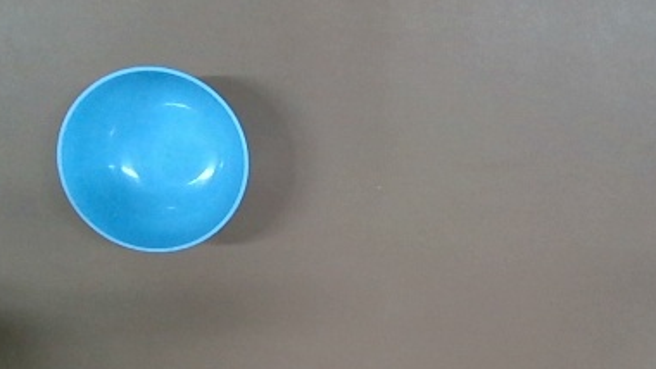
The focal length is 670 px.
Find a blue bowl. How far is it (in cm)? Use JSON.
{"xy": [151, 143], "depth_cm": 52.0}
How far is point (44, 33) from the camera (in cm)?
51.3
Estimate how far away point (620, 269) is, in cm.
57.5
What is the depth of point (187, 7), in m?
0.517
